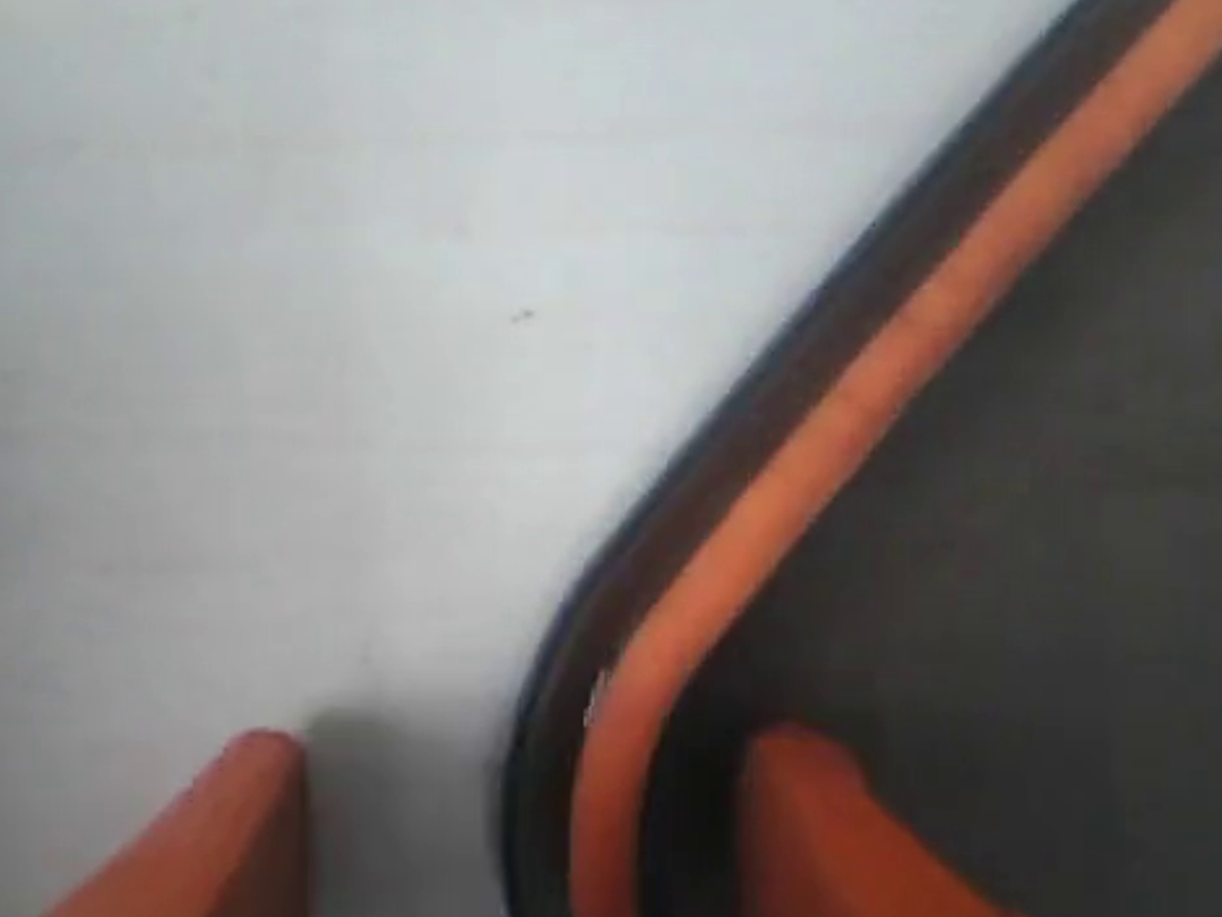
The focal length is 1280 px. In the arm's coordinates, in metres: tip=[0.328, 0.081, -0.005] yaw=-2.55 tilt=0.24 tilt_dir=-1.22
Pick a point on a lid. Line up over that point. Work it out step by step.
Lid: pixel (1116, 491)
Going straight down, the gripper lands at: (527, 803)
Error right in the picture ≈ 0.060 m
Error up in the picture ≈ 0.032 m
Picture right, in the arm's axes = (cos(yaw), sin(yaw)) = (cos(-2.55), sin(-2.55)) = (-0.830, -0.558)
Picture up, in the arm's axes = (-sin(yaw), cos(yaw)) = (0.558, -0.830)
Move = error right · picture right + error up · picture up = 0.060 · (-0.830, -0.558) + 0.032 · (0.558, -0.830) = (-0.032, -0.060) m
New position = tip + move = (0.328, 0.081) + (-0.032, -0.060) = (0.296, 0.021) m
Length of the move = √((-0.032)² + (-0.060)²) = 0.068 m
Lined up already (within 0.02 m)? 0.068 ≥ 0.02, so no
